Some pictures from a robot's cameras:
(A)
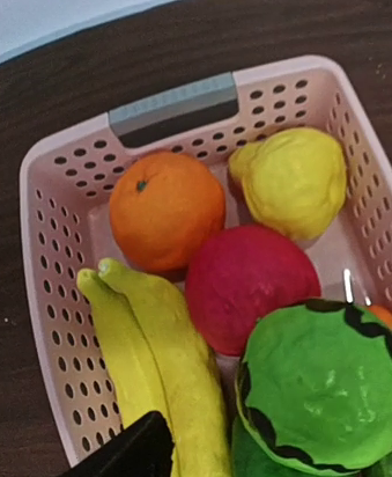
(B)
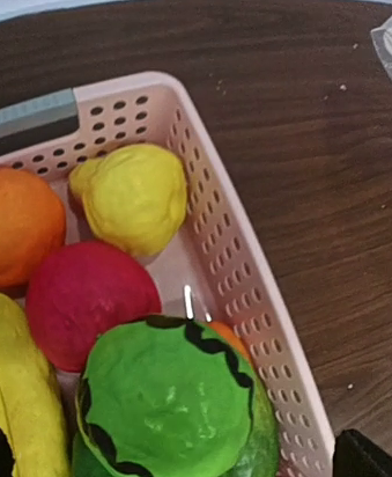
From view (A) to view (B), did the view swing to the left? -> No.
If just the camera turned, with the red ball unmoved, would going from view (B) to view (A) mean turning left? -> Yes.
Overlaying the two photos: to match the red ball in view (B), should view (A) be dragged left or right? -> Left.
